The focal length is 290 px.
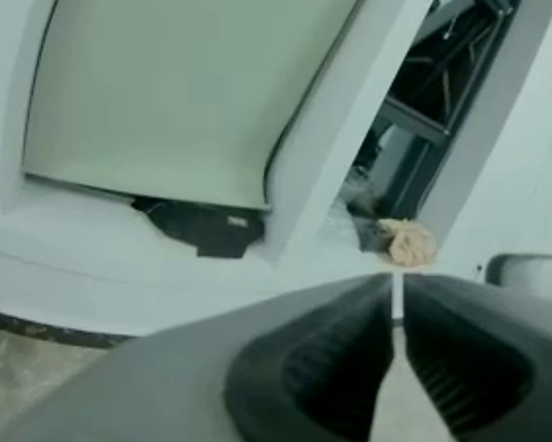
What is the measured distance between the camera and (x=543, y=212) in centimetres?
168.4

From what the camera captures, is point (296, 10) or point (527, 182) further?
point (527, 182)

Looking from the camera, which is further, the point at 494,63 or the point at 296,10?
the point at 494,63

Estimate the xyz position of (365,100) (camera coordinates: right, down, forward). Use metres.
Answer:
(0.232, -0.325, 0.732)

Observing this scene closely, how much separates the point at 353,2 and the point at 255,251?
2.826 feet

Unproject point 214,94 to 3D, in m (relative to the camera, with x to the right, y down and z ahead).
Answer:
(-0.189, -0.341, 0.810)

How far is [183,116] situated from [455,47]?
1362 mm

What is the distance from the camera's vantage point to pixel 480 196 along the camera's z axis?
1186mm

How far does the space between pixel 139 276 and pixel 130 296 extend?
0.06m

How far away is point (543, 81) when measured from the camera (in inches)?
35.86

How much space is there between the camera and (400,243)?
4.079ft

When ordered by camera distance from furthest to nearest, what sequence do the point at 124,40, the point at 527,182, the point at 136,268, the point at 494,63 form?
the point at 527,182 > the point at 494,63 > the point at 136,268 > the point at 124,40

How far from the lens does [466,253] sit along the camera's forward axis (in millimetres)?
1418

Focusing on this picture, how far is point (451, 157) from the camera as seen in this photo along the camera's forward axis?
123.3 centimetres

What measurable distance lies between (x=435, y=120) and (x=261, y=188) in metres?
0.97

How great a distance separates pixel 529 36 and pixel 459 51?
0.39 meters

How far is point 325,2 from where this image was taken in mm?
714

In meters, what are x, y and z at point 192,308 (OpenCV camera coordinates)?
(-0.214, 0.223, 0.810)

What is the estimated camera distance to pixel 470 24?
1.05 m

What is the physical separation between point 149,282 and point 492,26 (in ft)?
5.75

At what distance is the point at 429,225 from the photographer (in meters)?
1.34

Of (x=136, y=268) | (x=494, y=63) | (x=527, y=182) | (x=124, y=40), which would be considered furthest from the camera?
(x=527, y=182)
